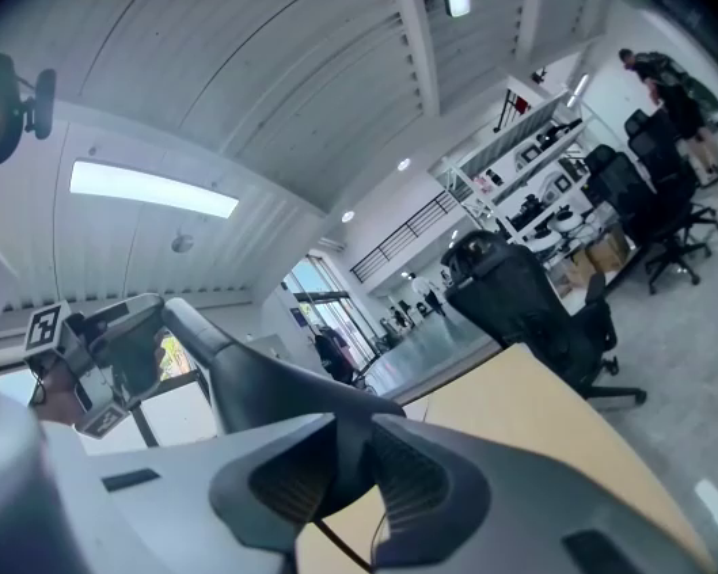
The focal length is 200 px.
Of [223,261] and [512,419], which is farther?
[223,261]

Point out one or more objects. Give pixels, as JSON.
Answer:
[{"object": "wide shade", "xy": [274, 373]}]

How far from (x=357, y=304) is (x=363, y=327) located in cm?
58.5

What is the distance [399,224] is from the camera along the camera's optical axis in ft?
16.93

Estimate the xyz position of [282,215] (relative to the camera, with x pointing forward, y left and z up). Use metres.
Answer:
(2.396, 0.924, 0.899)

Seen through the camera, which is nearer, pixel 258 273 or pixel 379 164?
pixel 379 164

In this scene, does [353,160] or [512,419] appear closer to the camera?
[512,419]

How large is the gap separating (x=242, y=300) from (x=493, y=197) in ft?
11.35

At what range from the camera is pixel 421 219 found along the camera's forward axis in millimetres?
5037

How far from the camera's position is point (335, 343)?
3.12 metres

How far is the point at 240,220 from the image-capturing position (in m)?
2.02

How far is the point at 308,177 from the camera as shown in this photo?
2138 mm

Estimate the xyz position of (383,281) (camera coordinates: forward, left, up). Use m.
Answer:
(5.451, -0.654, 0.150)

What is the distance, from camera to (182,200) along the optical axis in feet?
3.59

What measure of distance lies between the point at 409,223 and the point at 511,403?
5.19 metres

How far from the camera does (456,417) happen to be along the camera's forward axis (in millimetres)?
462

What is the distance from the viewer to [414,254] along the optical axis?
516.4 centimetres

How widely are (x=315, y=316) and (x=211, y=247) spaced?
103.09 inches
